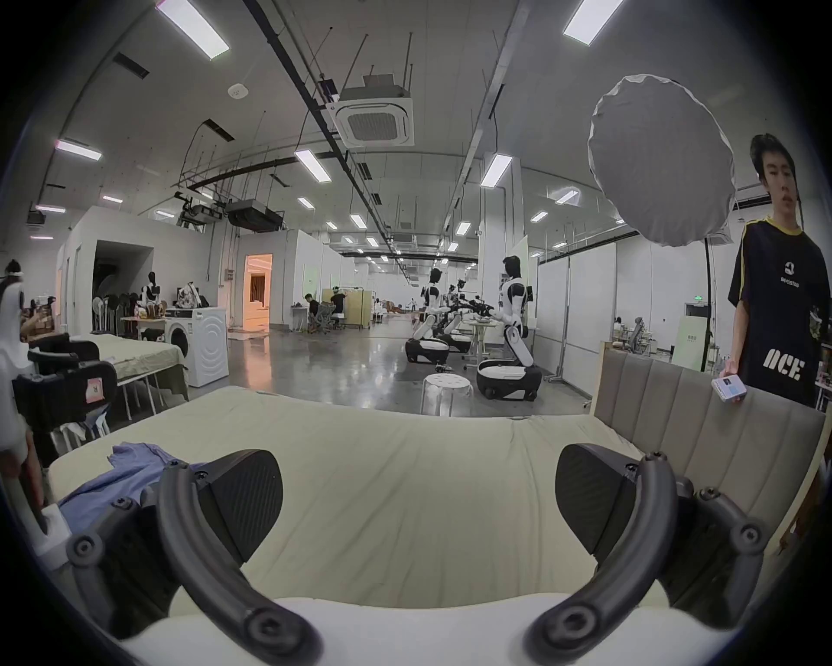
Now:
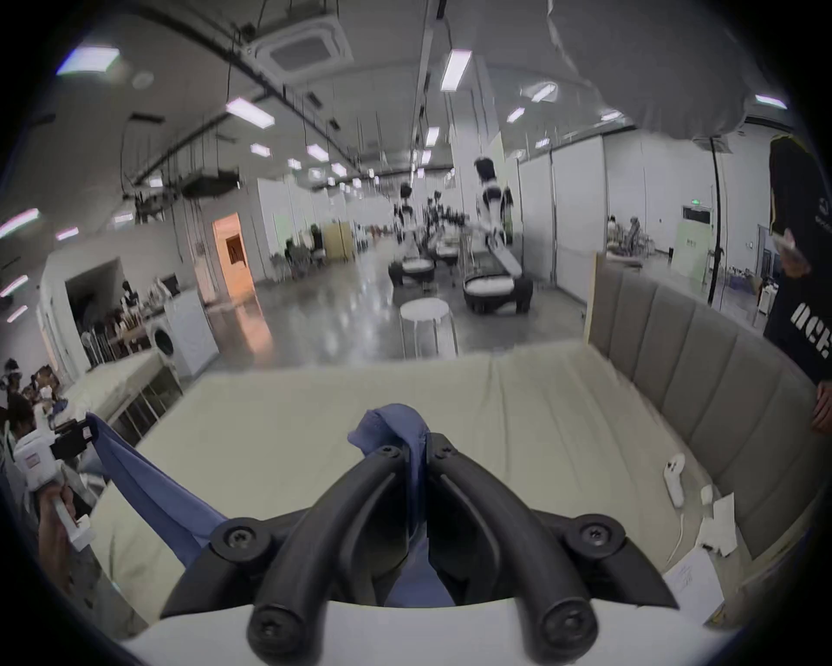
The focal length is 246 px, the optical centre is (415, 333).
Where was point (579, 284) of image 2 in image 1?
[583, 378]
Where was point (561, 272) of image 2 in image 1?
[567, 367]
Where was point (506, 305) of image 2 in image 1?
[515, 392]
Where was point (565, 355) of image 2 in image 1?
[574, 425]
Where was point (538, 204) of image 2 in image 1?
[552, 303]
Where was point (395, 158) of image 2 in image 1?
[424, 243]
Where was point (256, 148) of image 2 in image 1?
[302, 201]
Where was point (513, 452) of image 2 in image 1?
[539, 486]
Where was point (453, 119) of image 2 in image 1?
[485, 214]
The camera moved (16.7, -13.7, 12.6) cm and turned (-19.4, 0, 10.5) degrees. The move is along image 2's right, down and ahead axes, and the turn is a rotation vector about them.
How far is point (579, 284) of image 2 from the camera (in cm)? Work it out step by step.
In image 1: (583, 378)
Lens distortion: too large to triangulate
Depth ≈ 241.4 cm
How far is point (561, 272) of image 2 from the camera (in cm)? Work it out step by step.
In image 1: (567, 367)
Lens distortion: too large to triangulate
Depth ≈ 277.6 cm
